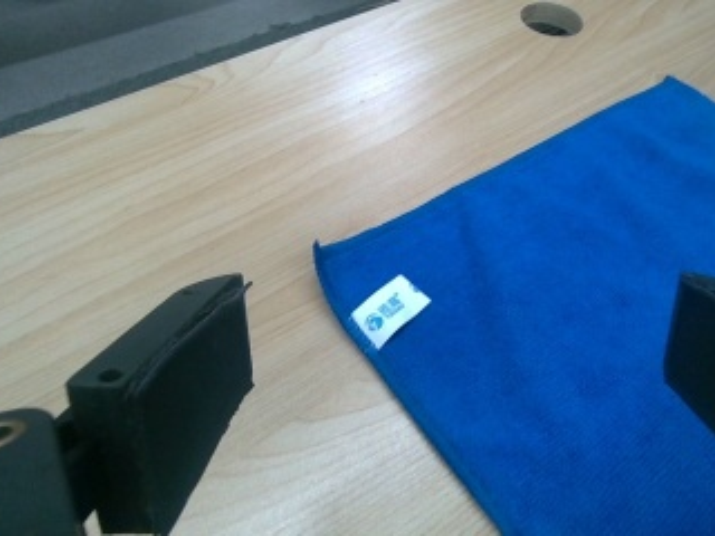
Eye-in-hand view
the little white tag at (392, 307), width
Use a full sentence.
Answer:
The real-world width of the little white tag at (392, 307) is close to 19 millimetres.
In this picture, how far from the camera is the blue cloth at (548, 251)? Use a full sentence.
Answer:
The blue cloth at (548, 251) is at a depth of 250 millimetres.
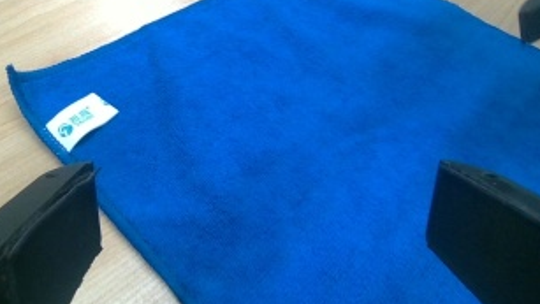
In this picture, how far from the camera is the little white tag at (90, 111)? Use a full sentence.
Answer:
The little white tag at (90, 111) is at a depth of 208 millimetres.
